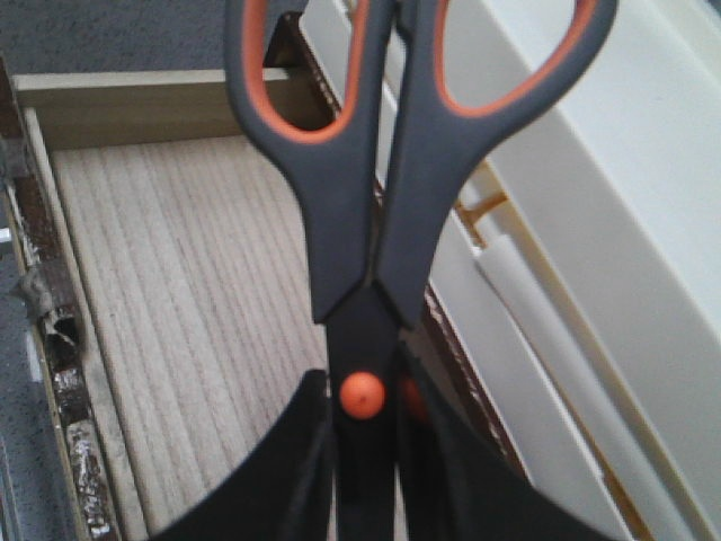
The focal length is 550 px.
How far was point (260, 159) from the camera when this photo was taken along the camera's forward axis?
1.206ft

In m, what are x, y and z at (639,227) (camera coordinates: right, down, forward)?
(0.089, -0.010, 0.177)

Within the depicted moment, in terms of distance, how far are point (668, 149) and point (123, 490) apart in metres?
0.236

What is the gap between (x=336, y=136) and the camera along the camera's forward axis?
0.325ft

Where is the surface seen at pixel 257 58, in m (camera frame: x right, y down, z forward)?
(-0.017, -0.034, 0.096)

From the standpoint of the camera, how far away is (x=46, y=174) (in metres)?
0.249

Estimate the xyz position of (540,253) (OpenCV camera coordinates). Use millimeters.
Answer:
(68, -2, 207)

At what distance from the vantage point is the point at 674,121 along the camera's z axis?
0.221 m

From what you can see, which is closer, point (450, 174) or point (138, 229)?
point (450, 174)

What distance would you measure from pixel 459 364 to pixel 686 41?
190mm

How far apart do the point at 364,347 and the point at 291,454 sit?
29 mm

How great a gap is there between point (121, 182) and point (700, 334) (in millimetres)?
286

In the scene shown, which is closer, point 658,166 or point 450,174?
point 450,174

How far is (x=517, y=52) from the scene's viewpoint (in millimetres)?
202

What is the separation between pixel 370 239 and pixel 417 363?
28 mm

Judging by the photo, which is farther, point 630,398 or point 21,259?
point 21,259

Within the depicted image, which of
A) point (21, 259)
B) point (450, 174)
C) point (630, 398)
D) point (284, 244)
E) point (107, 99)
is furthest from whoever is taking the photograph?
point (284, 244)

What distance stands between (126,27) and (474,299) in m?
0.463

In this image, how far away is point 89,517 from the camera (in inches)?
7.27

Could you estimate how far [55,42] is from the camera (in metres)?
0.488

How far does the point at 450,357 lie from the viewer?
0.249 meters

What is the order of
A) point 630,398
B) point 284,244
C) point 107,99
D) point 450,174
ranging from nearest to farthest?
point 450,174 < point 630,398 < point 107,99 < point 284,244

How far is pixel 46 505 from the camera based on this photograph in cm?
32.5
